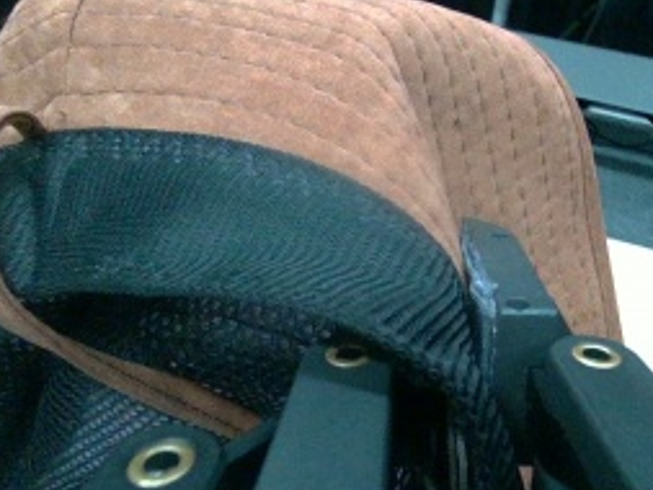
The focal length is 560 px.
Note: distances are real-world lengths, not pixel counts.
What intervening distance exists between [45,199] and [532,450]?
0.267ft

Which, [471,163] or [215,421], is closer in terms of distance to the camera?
[215,421]

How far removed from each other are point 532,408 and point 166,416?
53 millimetres

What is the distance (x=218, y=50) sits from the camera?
0.349ft

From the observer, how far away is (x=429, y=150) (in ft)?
0.40

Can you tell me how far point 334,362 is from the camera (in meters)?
0.07

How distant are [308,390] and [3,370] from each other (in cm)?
5.2

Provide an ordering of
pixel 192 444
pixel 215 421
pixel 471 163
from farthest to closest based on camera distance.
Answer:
1. pixel 471 163
2. pixel 215 421
3. pixel 192 444

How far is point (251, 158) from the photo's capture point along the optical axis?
0.291ft

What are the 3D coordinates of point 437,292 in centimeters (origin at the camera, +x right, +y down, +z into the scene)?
(1.6, 0.7, 7.9)

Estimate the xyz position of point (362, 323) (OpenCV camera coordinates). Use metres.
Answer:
(0.005, 0.010, 0.073)

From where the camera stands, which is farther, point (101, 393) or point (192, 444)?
point (101, 393)

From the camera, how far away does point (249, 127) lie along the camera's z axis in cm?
9.7

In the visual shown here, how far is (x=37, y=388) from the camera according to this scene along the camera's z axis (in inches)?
3.63

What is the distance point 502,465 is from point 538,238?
3.55 inches

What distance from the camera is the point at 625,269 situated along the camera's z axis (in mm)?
449

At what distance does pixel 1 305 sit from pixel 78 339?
1.1 cm

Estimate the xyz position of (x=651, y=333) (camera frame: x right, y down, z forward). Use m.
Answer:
(0.242, 0.067, 0.394)

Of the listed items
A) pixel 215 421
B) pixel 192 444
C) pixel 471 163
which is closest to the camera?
pixel 192 444

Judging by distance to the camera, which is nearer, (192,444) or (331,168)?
(192,444)

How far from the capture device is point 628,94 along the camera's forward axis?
1.52 meters

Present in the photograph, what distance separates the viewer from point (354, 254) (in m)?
0.08
